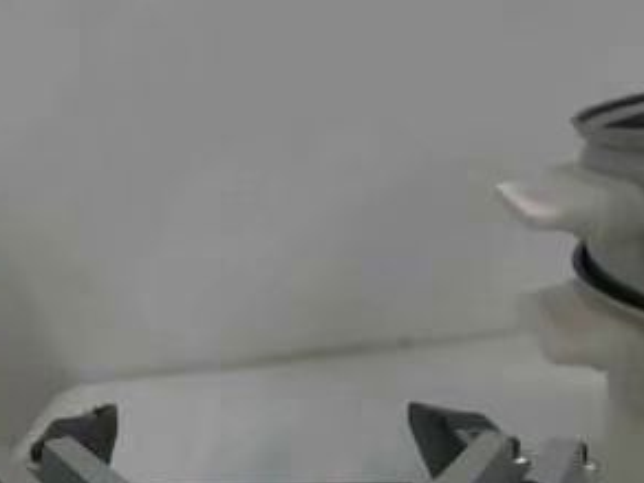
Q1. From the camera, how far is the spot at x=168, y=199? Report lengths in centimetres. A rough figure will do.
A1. 67 cm

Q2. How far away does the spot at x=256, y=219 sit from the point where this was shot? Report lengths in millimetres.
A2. 680 mm

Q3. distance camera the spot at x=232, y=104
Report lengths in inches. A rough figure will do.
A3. 26 in

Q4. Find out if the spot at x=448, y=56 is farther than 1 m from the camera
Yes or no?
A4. no

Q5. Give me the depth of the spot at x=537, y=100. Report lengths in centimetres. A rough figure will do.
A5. 67 cm

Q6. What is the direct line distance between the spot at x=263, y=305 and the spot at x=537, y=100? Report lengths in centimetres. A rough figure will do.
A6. 31 cm

